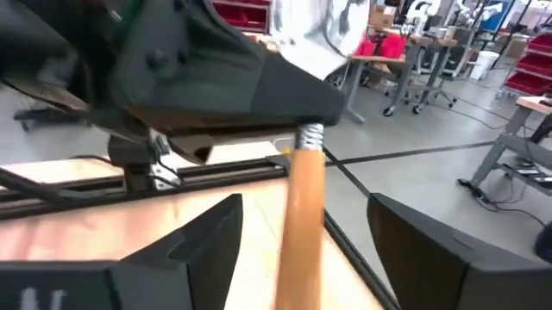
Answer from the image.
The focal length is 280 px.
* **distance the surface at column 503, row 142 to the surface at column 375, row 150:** 104 centimetres
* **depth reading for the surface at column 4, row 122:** 222 centimetres
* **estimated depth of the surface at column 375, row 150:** 286 centimetres
